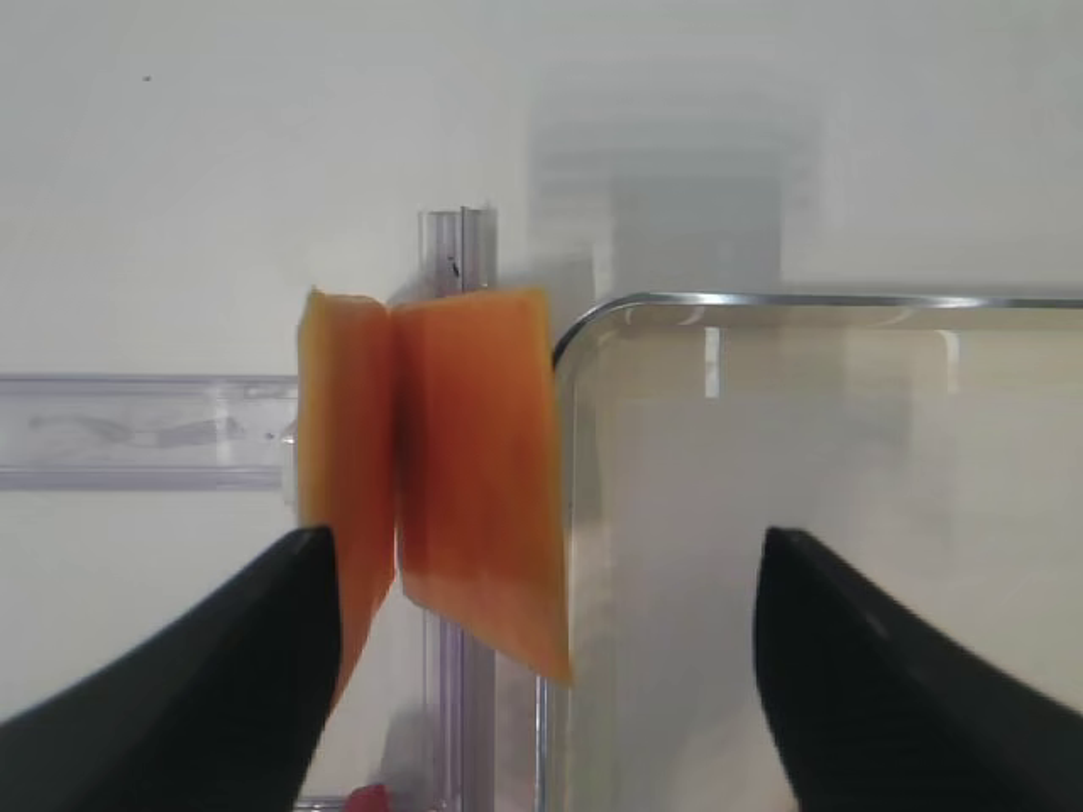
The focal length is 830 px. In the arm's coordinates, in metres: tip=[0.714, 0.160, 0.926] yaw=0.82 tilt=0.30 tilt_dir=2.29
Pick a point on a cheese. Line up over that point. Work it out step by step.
Cheese: at (442, 457)
Going straight down, the gripper lands at: (539, 489)
Error right in the picture ~ -0.023 m
Error up in the picture ~ 0.001 m
Picture right, in the arm's axes = (cos(yaw), sin(yaw)) = (cos(0.82), sin(0.82)) = (0.682, 0.731)
Picture up, in the arm's axes = (-sin(yaw), cos(yaw)) = (-0.731, 0.682)
Move = error right * picture right + error up * picture up = -0.023 * (0.682, 0.731) + 0.001 * (-0.731, 0.682) = (-0.016, -0.016) m
Target = tip + move = (0.714, 0.160) + (-0.016, -0.016) = (0.698, 0.144) m
Distance to move = sqrt((-0.016)**2 + (-0.016)**2) = 0.023 m
Lined up to begin with (within 0.02 m)? 0.023 >= 0.02, so no
